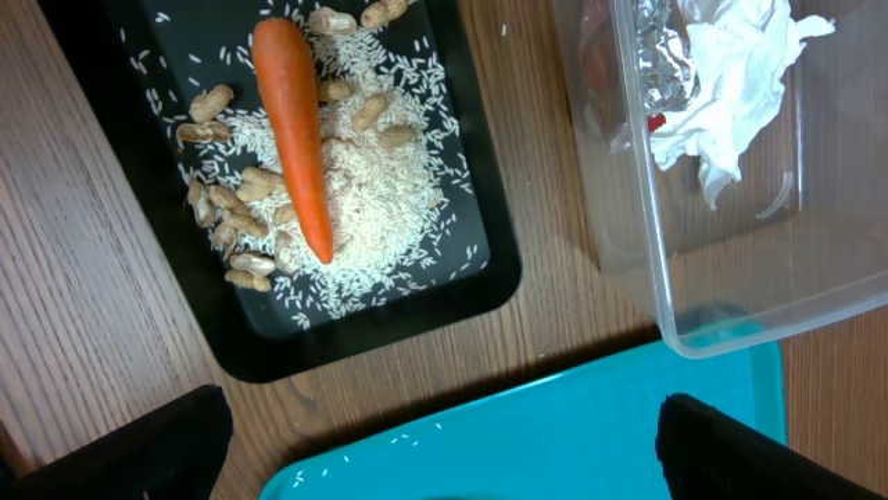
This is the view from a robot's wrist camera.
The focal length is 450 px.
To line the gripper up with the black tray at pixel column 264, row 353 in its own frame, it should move 4.6 inches to the left and 4.5 inches down.
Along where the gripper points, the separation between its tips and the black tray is 6.3 inches.
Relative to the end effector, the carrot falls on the left.
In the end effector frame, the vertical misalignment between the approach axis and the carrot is 2.4 inches up.
